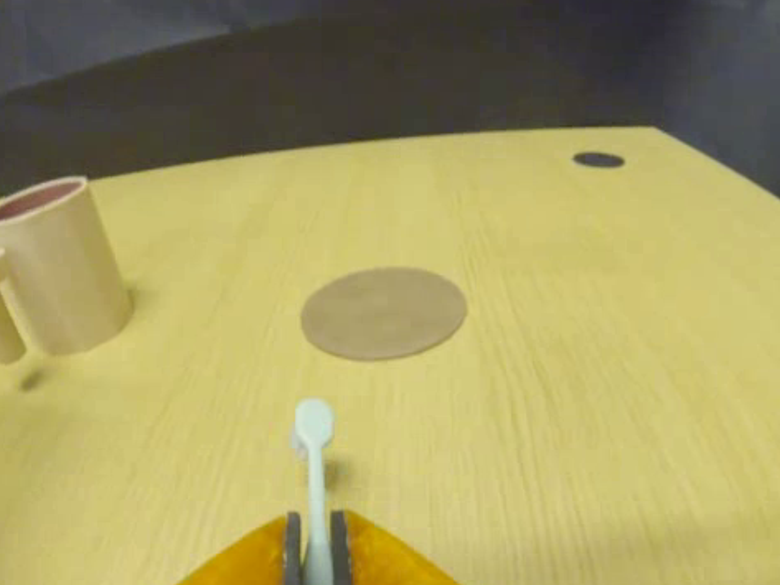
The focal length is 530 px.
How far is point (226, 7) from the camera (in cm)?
56.4
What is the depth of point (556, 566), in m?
0.143
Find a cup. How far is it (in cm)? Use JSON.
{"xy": [53, 262], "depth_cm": 28.4}
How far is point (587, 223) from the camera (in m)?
0.366
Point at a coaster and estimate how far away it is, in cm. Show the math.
Pixel: (383, 310)
Endpoints: (300, 314), (465, 314)
Span in pixels = 465 − 300 = 165 px
Real span ≈ 9.7 cm
Depth = focal length × real span / span in pixels = 530 × 9.7 / 165 = 31.2 cm
